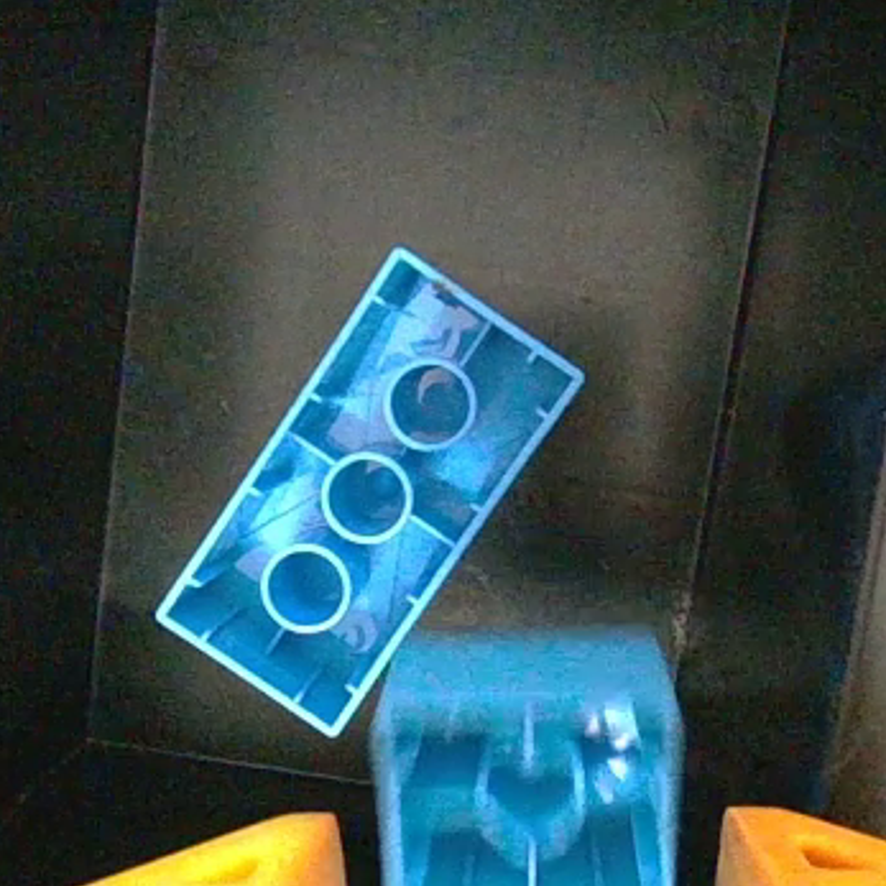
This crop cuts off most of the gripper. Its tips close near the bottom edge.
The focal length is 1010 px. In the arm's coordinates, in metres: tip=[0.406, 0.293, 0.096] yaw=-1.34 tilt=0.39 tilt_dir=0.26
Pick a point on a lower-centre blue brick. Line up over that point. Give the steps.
Lower-centre blue brick: pixel (529, 769)
Going straight down, the gripper lands at: (529, 745)
Error right in the image ~ 0.000 m
Error up in the image ~ -0.003 m
Image right, in the arm's axes = (cos(yaw), sin(yaw)) = (cos(-1.34), sin(-1.34)) = (0.229, -0.973)
Image up, in the arm's axes = (-sin(yaw), cos(yaw)) = (0.973, 0.229)
Move = error right * image right + error up * image up = 0.000 * (0.229, -0.973) + (-0.003) * (0.973, 0.229) = (-0.003, -0.001) m
Goal = tip + move = (0.406, 0.293) + (-0.003, -0.001) = (0.403, 0.292) m
Distance to move = sqrt((-0.003)**2 + (-0.001)**2) = 0.003 m
Lined up already (within 0.02 m)? 0.003 < 0.02, so yes
